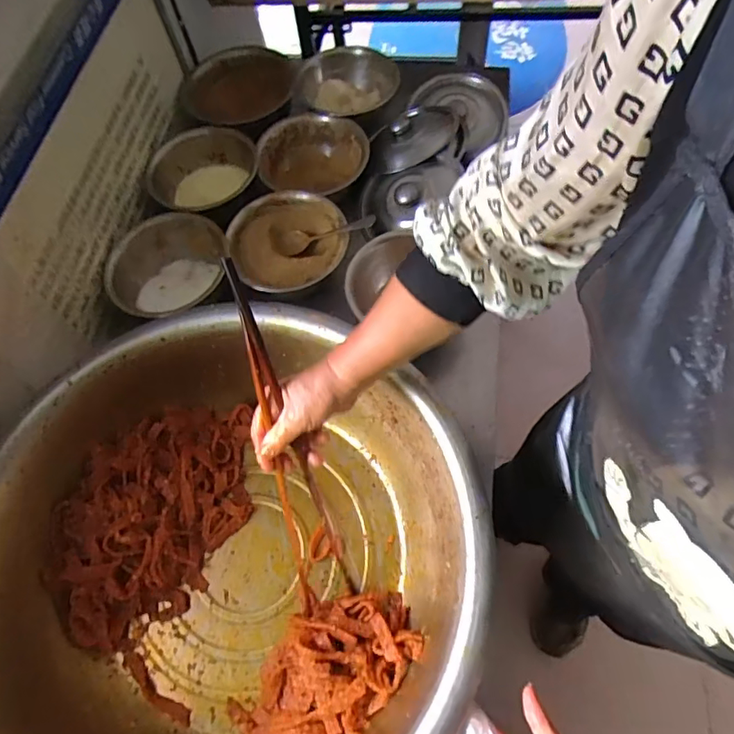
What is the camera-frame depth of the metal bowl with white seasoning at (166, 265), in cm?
79.2
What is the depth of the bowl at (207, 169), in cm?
87.2
